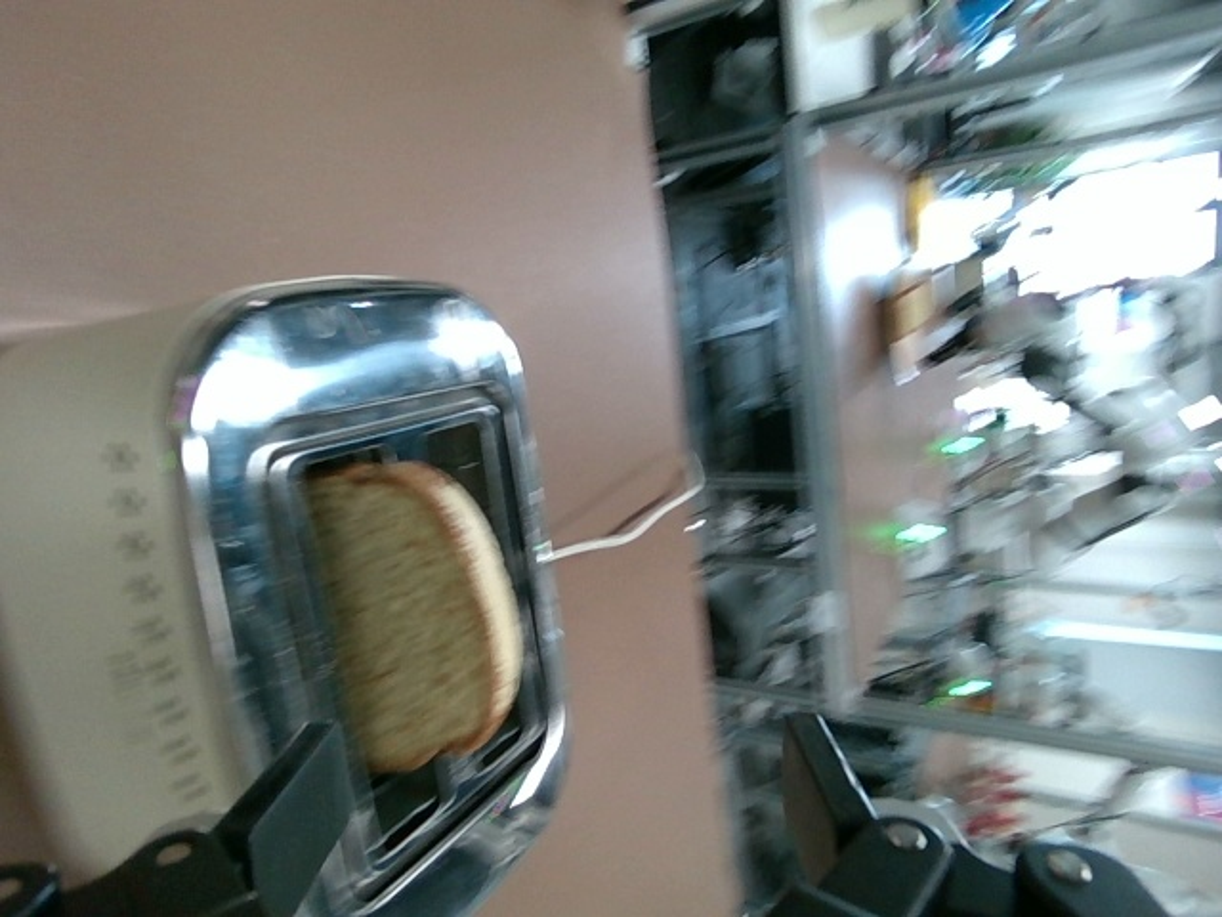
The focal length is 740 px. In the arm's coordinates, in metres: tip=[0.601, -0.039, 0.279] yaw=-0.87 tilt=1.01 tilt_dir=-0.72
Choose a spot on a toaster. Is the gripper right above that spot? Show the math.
Toaster: pixel (167, 648)
Going straight down, the gripper lands at: (284, 667)
Offset right in the image: about -0.020 m
Offset up in the image: about 0.007 m
Image right, in the arm's axes = (cos(yaw), sin(yaw)) = (cos(-0.87), sin(-0.87)) = (0.645, -0.764)
Image up, in the arm's axes = (-sin(yaw), cos(yaw)) = (0.764, 0.645)
Move = offset right * image right + offset up * image up = -0.020 * (0.645, -0.764) + 0.007 * (0.764, 0.645) = (-0.008, 0.020) m
Target = tip + move = (0.601, -0.039) + (-0.008, 0.020) = (0.593, -0.019) m
Length of the move = sqrt((-0.008)^2 + 0.020^2) = 0.022 m
Lined up (within 0.02 m)? 0.022 >= 0.02, so no
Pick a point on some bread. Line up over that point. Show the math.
Bread: pixel (422, 602)
Going straight down, the gripper lands at: (284, 667)
Offset right in the image: about 0.036 m
Offset up in the image: about 0.017 m
Image right, in the arm's axes = (cos(yaw), sin(yaw)) = (cos(-0.87), sin(-0.87)) = (0.645, -0.764)
Image up, in the arm's axes = (-sin(yaw), cos(yaw)) = (0.764, 0.645)
Move = offset right * image right + offset up * image up = 0.036 * (0.645, -0.764) + 0.017 * (0.764, 0.645) = (0.036, -0.017) m
Target = tip + move = (0.601, -0.039) + (0.036, -0.017) = (0.637, -0.056) m
Length of the move = sqrt(0.036^2 + (-0.017)^2) = 0.040 m
Already lined up (within 0.02 m)? 0.040 >= 0.02, so no
